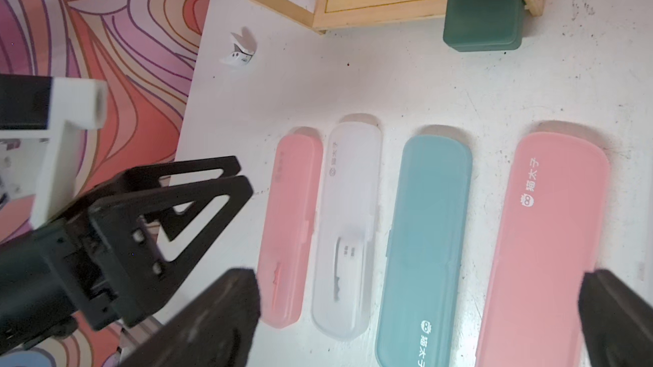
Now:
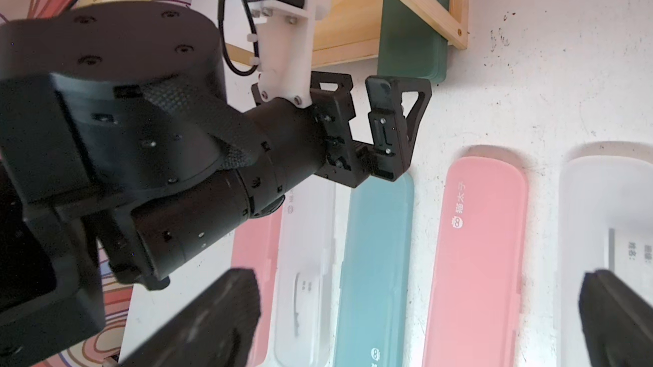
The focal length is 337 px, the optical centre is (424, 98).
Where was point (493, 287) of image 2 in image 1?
[567, 271]
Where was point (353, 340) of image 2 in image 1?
[400, 310]
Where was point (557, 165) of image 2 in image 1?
[647, 149]
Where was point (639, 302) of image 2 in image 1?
on the gripper
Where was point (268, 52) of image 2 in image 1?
moved
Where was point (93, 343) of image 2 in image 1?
hidden
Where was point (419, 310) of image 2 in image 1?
[473, 286]
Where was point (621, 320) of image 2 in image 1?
on the gripper
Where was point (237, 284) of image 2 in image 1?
on the gripper
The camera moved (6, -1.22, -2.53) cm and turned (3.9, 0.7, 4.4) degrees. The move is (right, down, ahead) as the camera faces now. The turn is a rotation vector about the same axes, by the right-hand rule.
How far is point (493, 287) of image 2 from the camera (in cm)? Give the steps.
In image 1: (567, 271)
Lens distortion: small, but non-square pixels can throw off triangulation
Depth by eye ≈ 27.8 cm
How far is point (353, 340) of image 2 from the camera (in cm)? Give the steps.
In image 1: (400, 310)
Lens distortion: small, but non-square pixels can throw off triangulation
Depth by eye ≈ 33.7 cm
